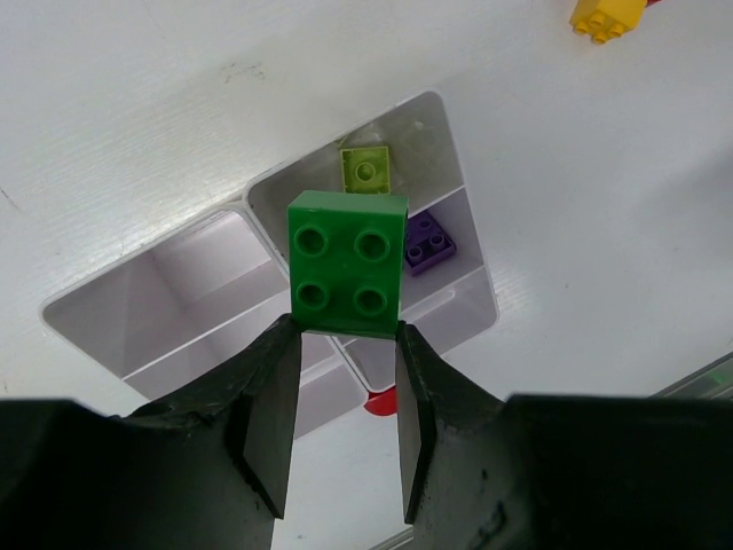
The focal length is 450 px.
Query: What's the grasp width for the green lego seen at (347, 237)?
Result: 0.031 m
Query: From this vantage point, how far off is the purple lego seen at (431, 245)?
Result: 0.286 m
Query: The green lego seen at (347, 237) is how far from the camera?
Result: 0.120 m
Query: How far is the yellow brick from where the picture was taken?
Result: 0.296 m
